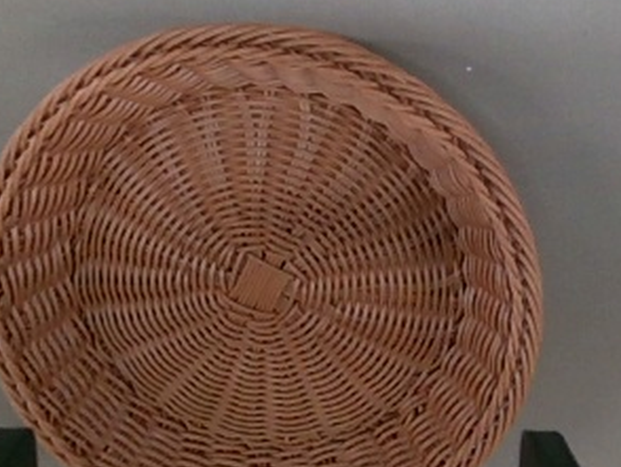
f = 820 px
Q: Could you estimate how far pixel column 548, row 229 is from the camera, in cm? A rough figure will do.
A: I'd estimate 45 centimetres.
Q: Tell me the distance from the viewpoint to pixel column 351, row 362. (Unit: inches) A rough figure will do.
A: Its depth is about 18 inches.
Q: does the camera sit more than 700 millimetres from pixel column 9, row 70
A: no
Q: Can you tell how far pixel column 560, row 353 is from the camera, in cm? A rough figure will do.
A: I'd estimate 47 centimetres.
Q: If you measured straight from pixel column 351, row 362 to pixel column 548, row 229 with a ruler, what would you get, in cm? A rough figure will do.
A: I get 13 centimetres.
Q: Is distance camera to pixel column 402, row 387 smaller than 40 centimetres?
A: no
